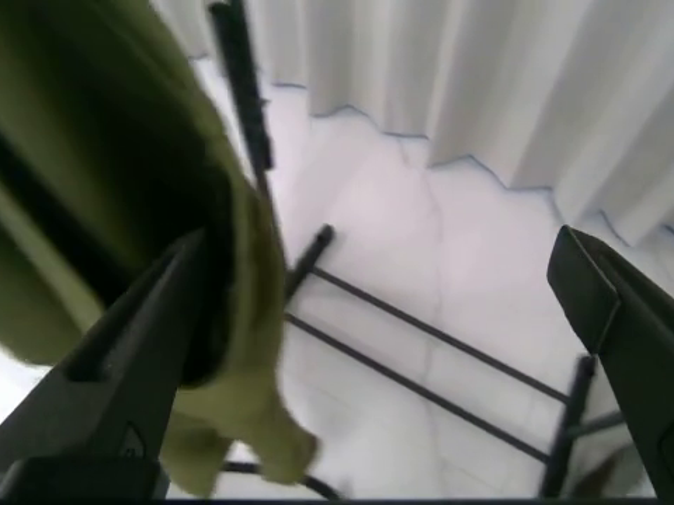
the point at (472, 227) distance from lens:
1.268 m
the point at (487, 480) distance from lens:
0.949 m
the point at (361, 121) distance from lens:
1.464 m
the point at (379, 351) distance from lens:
1.090 m
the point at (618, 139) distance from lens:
1.011 m
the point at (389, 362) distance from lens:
1.076 m
